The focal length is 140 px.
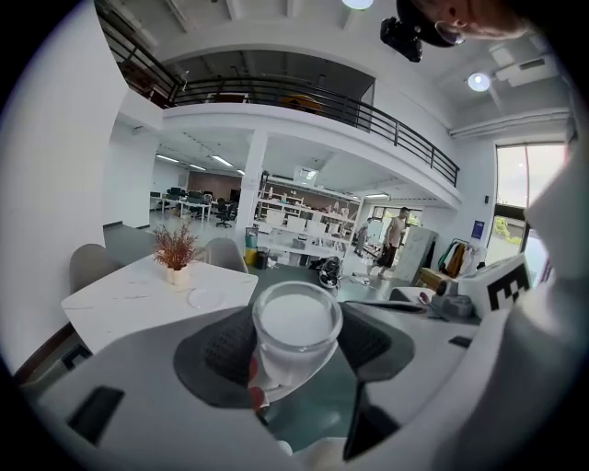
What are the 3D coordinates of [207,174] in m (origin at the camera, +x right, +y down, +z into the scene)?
(-4.070, -2.831, 5.519)

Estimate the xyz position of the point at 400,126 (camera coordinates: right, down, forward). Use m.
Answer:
(2.413, -2.498, 2.230)

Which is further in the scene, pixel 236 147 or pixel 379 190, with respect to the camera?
pixel 379 190

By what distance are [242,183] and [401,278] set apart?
5.267 m

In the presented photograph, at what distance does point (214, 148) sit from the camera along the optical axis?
376.0 centimetres

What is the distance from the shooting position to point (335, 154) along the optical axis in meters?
2.621

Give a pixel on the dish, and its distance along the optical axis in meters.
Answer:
(205,298), 0.490 meters

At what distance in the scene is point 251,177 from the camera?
2.212 m

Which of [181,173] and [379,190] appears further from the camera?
[181,173]

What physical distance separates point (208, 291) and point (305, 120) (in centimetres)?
265.5

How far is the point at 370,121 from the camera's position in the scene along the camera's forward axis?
220.0 cm

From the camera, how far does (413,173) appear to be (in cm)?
228.6

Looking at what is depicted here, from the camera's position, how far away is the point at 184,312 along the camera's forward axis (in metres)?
0.388

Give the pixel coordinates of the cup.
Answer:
(297, 334)

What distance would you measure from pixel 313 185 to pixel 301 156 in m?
1.668

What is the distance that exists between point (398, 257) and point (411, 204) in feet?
6.841

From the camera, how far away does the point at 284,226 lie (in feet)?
8.313

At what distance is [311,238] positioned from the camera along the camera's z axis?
2671mm

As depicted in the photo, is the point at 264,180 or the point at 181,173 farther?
the point at 181,173
